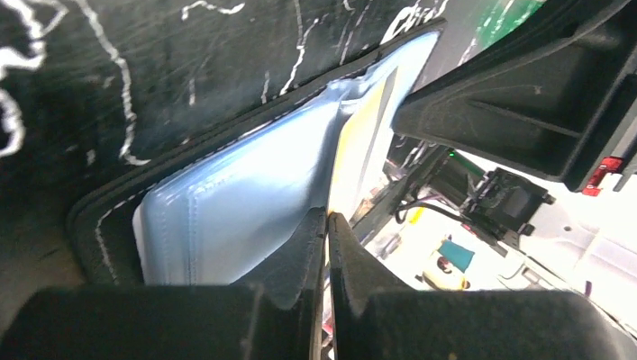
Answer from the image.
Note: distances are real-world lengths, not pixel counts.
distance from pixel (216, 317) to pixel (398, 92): 15.2 cm
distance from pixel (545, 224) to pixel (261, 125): 43.6 cm
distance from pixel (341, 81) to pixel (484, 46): 22.5 cm
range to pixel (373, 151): 17.8 cm
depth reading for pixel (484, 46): 29.6 cm
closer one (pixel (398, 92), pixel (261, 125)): pixel (261, 125)
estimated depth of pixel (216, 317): 3.2 cm
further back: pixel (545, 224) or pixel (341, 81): pixel (545, 224)
